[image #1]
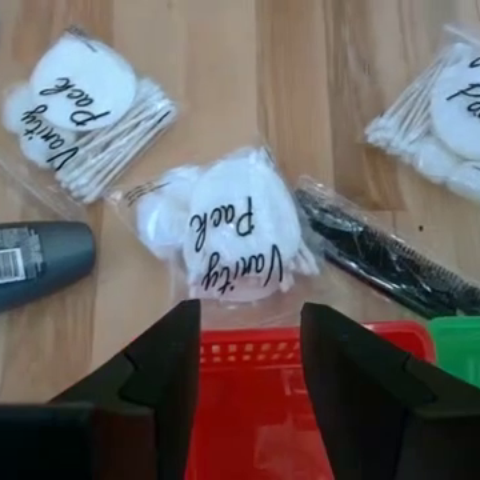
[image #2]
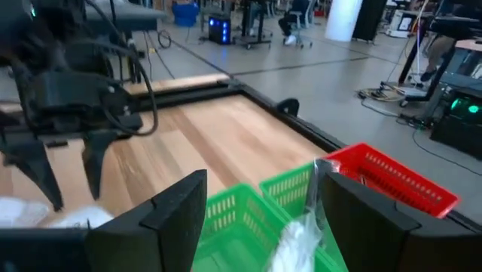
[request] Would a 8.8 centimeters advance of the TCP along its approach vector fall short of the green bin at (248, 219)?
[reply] Yes
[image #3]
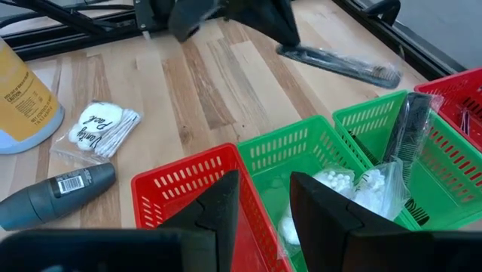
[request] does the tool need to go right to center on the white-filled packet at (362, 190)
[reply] Yes
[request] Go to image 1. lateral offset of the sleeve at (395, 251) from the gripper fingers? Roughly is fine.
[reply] It's 9 centimeters to the right.
